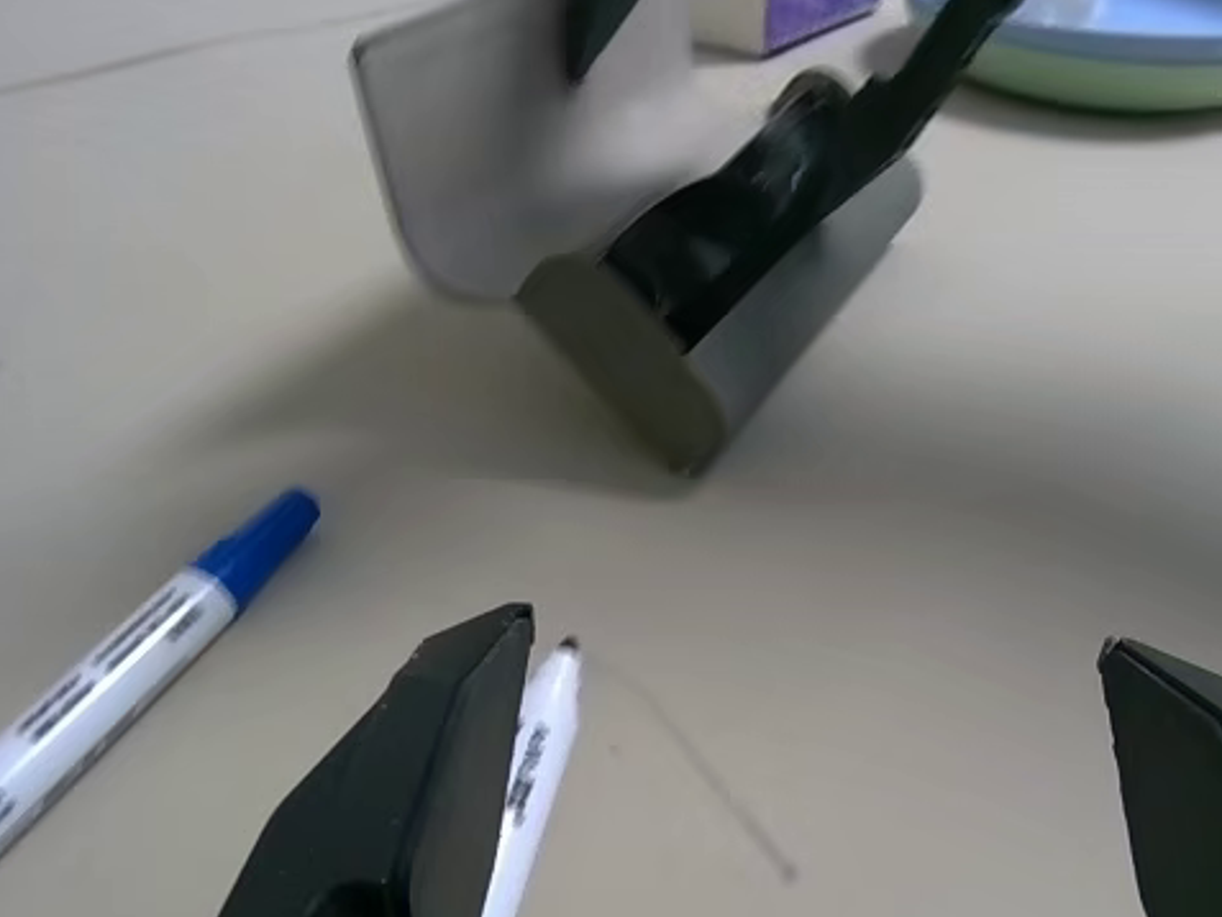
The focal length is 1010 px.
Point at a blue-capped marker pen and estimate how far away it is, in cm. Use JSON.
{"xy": [32, 762], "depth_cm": 17.2}
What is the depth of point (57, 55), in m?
0.52
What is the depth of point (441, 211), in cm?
25.3
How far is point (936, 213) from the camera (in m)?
0.36
